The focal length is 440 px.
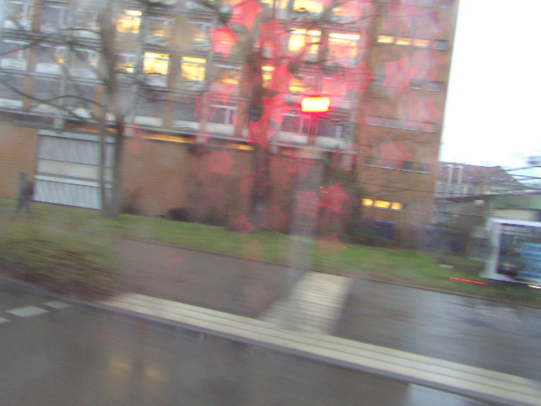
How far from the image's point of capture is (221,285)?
8.54 m

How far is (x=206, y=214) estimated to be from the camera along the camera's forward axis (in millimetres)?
25061

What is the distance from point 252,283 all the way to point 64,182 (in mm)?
22825

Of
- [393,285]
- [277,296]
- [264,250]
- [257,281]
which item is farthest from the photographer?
[264,250]

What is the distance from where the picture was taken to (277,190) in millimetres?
27830

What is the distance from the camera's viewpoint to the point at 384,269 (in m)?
13.4

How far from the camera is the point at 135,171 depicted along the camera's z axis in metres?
27.6

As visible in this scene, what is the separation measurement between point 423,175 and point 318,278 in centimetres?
3414

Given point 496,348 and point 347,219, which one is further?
point 347,219

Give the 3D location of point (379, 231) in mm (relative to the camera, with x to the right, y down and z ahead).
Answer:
(5851, 1503, 24806)

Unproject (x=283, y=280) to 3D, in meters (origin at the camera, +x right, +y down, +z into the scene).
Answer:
(0.28, 1.68, 9.91)

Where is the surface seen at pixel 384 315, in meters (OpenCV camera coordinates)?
(1.97, 1.90, 7.94)

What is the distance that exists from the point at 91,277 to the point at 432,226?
21048 mm

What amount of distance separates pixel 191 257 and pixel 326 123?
21.4 feet

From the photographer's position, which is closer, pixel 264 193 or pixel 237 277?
pixel 237 277

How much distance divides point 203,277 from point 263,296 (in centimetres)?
150

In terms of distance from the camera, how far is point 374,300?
910cm

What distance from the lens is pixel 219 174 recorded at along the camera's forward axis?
27.6m

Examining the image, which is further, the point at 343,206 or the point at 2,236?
the point at 343,206

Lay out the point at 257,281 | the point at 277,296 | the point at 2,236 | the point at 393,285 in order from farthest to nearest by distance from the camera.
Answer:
the point at 393,285, the point at 257,281, the point at 277,296, the point at 2,236

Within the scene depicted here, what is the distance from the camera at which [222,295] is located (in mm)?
7755

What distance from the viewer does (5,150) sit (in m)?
27.4

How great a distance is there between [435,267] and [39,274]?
12.8 m
